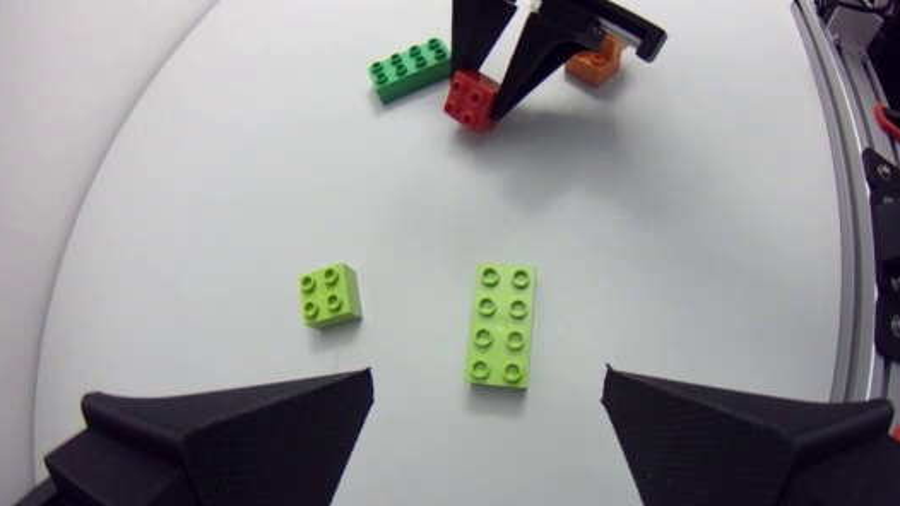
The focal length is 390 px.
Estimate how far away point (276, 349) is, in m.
0.23
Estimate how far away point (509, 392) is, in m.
0.20
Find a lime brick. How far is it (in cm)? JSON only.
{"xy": [500, 327], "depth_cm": 19.5}
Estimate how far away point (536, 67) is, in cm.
19.5
